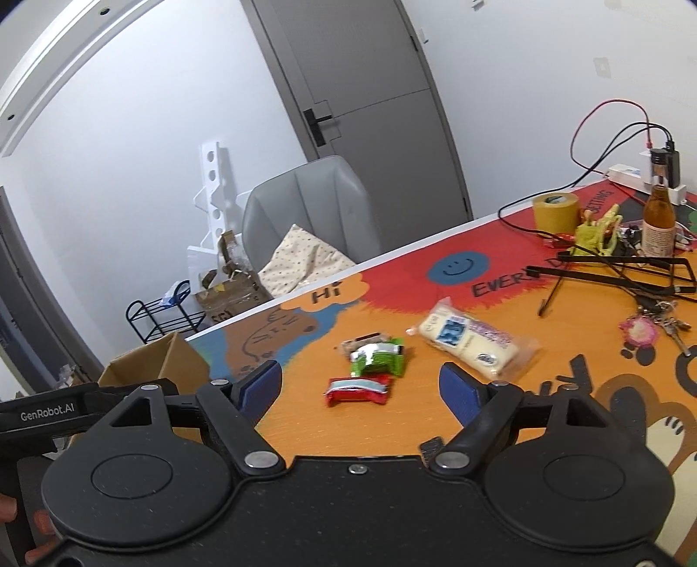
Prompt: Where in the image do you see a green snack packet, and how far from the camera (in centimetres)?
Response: <378, 356>, 33.8cm

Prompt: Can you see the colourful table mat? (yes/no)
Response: Yes

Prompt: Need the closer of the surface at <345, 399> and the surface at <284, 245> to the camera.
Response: Looks like the surface at <345, 399>.

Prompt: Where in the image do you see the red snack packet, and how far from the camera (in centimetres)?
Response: <358, 391>, 31.8cm

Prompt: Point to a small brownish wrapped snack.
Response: <363, 339>

